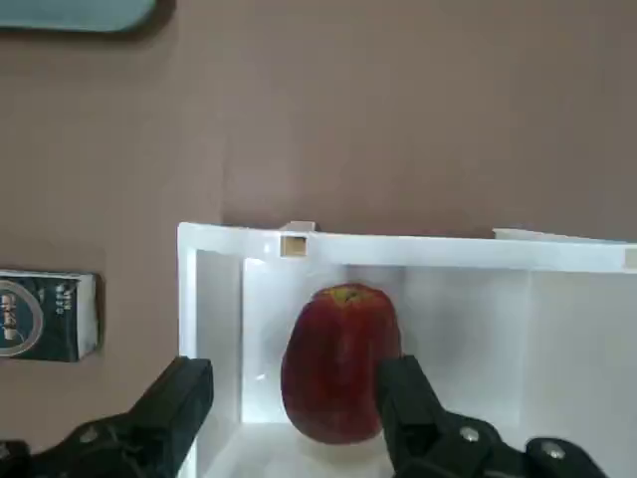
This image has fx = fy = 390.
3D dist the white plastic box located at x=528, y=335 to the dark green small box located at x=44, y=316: 12.5 inches
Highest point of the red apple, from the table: 2.8 inches
